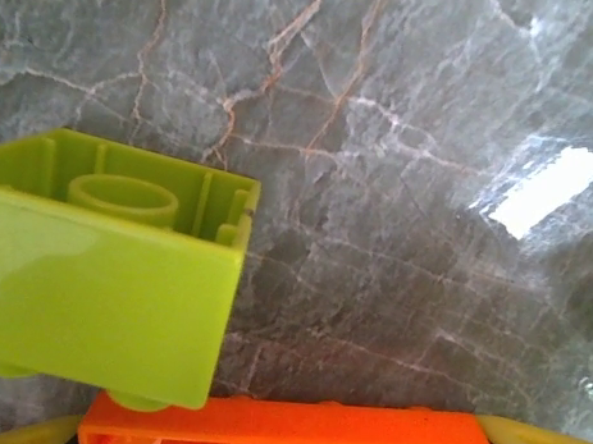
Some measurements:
**Question:** How much distance separates the camera from point (528, 94)? Tell me briefly.
**Answer:** Roughly 7.4 cm.

**Question:** Roughly how far is point (378, 8) from the lime green brick @ (76, 270) in the actual scene? Tell me briefly.
**Answer:** Approximately 5.2 cm.

**Question:** From the camera, how far is the lime green brick @ (76, 270)? Tell me briefly.
**Answer:** The camera is 4.8 cm from the lime green brick @ (76, 270).

**Question:** Can you tell if point (378, 8) is more than 14 cm away from the camera? Return a boolean.
**Answer:** false

